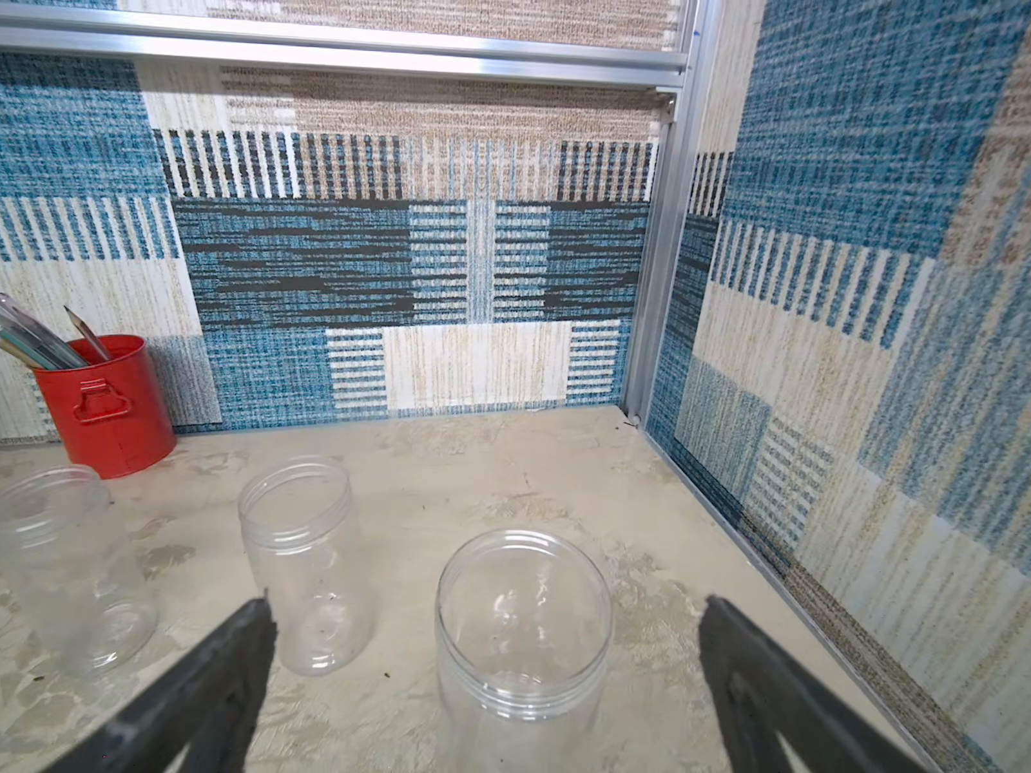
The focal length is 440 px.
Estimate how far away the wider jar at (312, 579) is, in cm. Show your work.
Real size ≈ 13.1 cm
Opposite edges: (285, 464), (334, 669)
Size in pixels = √((334 - 285)² + (669 - 464)²) = 211 px
Distance from the camera = focal length × real size / size in pixels = 440 × 13.1 / 211 = 27.3 cm
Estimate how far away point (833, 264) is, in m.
0.340
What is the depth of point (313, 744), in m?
0.251
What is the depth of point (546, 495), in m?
0.445
